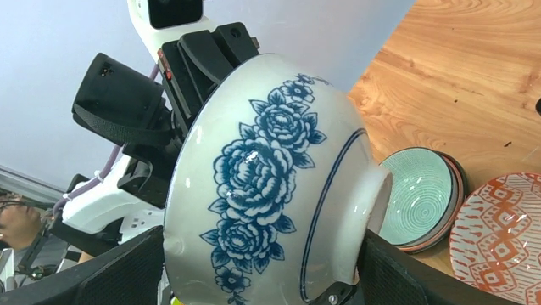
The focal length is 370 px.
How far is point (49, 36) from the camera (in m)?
0.619
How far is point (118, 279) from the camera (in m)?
0.104
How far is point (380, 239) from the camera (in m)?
0.128
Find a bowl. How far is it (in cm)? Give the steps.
Position in the image: (279, 188)
Edges: (178, 156), (362, 241)
Apparent span = √((362 − 178)² + (241 − 156)²) = 203 px
Real span ≈ 6.7 cm
Depth = focal length × real span ÷ apparent span = 370 × 6.7 ÷ 203 = 12.2 cm
